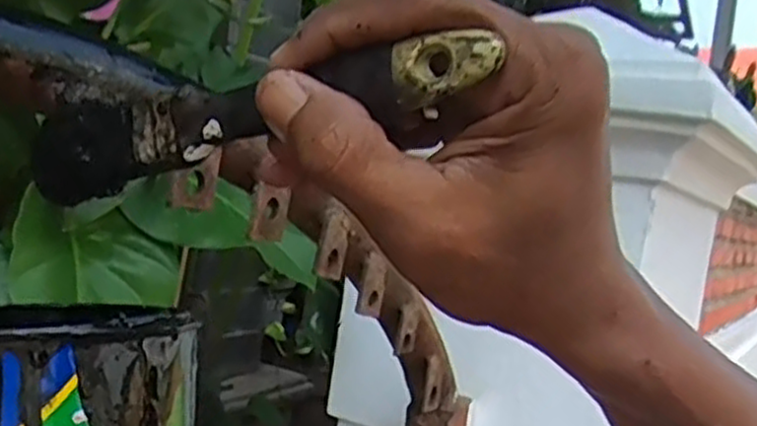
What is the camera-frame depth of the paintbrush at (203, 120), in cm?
22.7
